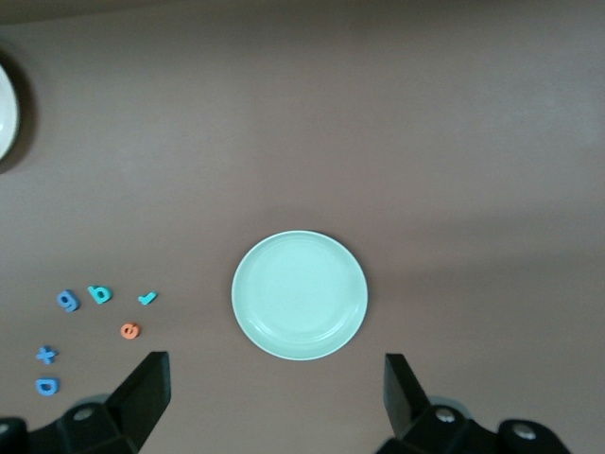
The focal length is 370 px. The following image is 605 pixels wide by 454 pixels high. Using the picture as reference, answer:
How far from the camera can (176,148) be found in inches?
21.00

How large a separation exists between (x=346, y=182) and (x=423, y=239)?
0.463ft

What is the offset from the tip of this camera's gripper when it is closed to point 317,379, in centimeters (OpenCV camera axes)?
(3.0, 18.1, 41.8)

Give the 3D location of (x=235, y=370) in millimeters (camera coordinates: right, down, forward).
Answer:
(-111, 228, 586)

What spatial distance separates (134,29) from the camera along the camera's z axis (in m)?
0.51

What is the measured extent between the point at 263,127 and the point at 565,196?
44.3 cm

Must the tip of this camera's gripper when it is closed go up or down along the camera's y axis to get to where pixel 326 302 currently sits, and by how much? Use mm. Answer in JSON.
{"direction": "down", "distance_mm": 52}

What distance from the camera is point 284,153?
0.53 metres

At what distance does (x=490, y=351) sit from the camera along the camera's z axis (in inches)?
21.98

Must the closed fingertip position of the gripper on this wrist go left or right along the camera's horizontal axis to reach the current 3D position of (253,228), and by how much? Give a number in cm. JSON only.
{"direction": "left", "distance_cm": 6.5}

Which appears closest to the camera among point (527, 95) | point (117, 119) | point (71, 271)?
point (527, 95)

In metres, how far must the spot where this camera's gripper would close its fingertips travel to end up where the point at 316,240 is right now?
0.38

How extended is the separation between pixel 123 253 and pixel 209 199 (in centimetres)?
16.2

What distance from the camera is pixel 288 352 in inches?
21.99

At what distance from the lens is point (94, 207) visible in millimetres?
553

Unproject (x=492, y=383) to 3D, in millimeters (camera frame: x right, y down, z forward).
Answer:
(292, 242, 567)

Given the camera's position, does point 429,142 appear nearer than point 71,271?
Yes

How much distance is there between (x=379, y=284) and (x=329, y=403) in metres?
0.21

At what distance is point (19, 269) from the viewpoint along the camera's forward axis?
575 millimetres

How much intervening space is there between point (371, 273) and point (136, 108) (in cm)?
42.2

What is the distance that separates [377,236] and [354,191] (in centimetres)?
7.5

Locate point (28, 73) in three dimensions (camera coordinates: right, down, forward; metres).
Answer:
(-0.401, -0.225, 0.526)

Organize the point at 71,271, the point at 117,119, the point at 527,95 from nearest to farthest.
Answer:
the point at 527,95
the point at 117,119
the point at 71,271

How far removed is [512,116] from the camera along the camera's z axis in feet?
1.65

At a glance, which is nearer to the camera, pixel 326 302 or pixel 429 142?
pixel 429 142

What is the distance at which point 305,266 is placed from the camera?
0.55m
